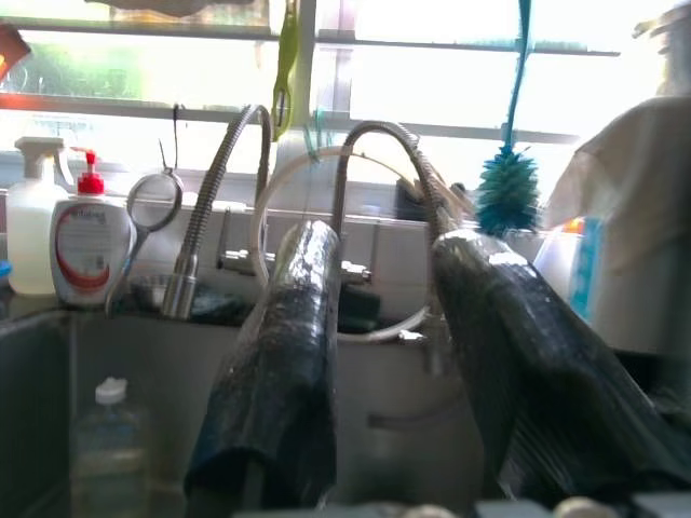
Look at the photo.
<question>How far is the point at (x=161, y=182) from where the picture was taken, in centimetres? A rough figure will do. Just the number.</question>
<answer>60</answer>
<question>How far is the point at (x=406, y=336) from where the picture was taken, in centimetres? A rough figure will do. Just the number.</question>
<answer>49</answer>
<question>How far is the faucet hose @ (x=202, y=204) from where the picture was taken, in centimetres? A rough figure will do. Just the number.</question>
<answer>35</answer>
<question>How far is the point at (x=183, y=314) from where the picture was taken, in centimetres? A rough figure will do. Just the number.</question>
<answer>35</answer>
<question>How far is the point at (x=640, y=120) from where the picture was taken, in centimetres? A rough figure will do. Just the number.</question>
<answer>40</answer>
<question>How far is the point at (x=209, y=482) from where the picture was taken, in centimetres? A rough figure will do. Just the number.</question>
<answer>6</answer>
